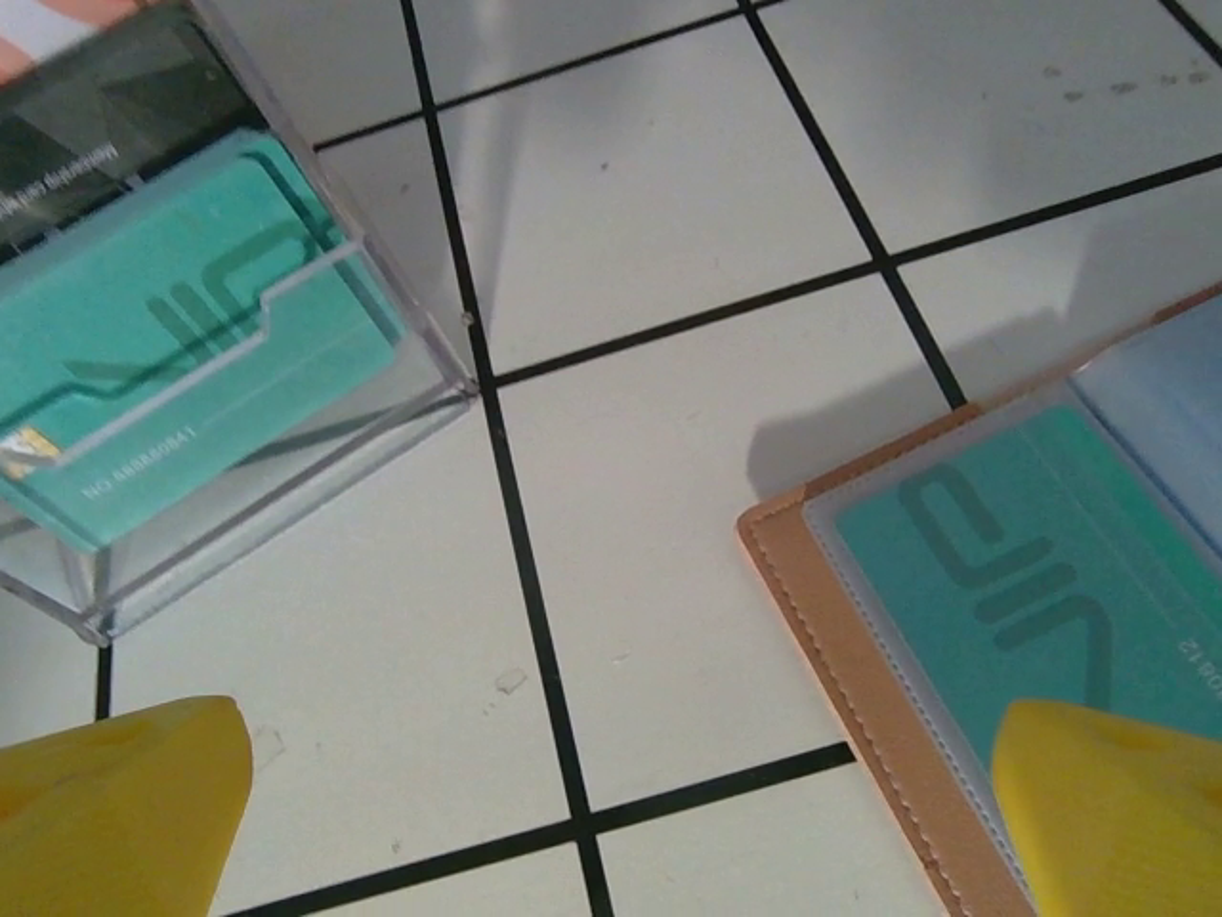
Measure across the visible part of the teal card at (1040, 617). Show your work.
Actual span ≈ 5.5 cm
Edge pixels: (935, 689), (1178, 524)
Span in pixels = sqrt((1178 - 935)^2 + (689 - 524)^2) = 294 px
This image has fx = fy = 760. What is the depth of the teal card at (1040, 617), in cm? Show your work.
Depth = focal length * actual span / span in pixels = 760 * 5.5 / 294 = 14.2 cm
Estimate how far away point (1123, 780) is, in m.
0.072
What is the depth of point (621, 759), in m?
0.145
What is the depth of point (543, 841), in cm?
14.1
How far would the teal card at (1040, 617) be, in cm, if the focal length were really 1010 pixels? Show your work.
Depth = focal length * actual span / span in pixels = 1010 * 5.5 / 294 = 18.9 cm
